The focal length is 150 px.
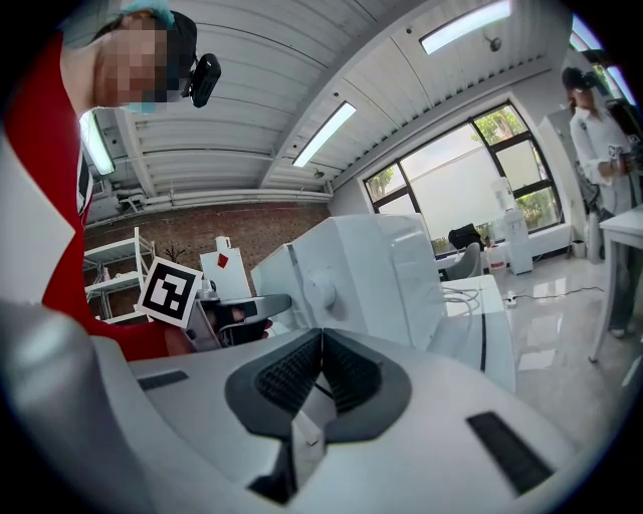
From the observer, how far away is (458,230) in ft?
5.983

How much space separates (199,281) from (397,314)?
0.746ft

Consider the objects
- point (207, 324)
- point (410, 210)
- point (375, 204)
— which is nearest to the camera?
point (207, 324)

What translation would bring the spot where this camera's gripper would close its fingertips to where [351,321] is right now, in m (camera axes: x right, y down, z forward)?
(0.036, 0.015, 0.039)

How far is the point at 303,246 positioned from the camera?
0.604 feet

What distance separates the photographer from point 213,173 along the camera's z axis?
1959 mm

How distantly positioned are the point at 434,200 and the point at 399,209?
2.339 feet

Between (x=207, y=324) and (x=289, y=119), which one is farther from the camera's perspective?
(x=289, y=119)

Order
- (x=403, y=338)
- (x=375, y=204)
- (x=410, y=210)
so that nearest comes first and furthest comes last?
1. (x=403, y=338)
2. (x=410, y=210)
3. (x=375, y=204)

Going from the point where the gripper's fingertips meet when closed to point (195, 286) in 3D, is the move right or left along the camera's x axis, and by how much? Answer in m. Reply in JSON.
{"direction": "left", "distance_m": 0.128}

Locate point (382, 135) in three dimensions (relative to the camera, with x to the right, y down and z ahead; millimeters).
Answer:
(1088, -2181, 2236)

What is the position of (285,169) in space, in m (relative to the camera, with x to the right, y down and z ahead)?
(-0.685, -1.605, 2.586)

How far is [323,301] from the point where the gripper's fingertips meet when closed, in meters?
0.047

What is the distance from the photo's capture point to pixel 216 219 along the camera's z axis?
2.268 metres

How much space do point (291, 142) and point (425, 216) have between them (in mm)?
2620

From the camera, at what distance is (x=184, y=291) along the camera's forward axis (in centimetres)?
12.3

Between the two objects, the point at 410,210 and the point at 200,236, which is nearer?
the point at 200,236

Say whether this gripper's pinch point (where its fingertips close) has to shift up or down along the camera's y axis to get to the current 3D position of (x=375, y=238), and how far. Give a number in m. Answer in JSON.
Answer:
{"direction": "up", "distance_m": 0.072}

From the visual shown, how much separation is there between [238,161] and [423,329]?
9.085 ft

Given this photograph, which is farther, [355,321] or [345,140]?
[345,140]

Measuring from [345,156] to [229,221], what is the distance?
250.9 cm

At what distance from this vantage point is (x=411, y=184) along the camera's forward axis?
8.464ft

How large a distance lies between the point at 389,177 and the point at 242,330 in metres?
3.532

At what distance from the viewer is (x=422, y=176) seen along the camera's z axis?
239.4 centimetres

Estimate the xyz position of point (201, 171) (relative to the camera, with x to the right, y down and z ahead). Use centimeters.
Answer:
(-186.4, -129.0, 179.7)

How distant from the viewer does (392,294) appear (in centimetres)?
16.4

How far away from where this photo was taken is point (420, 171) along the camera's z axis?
239.6cm
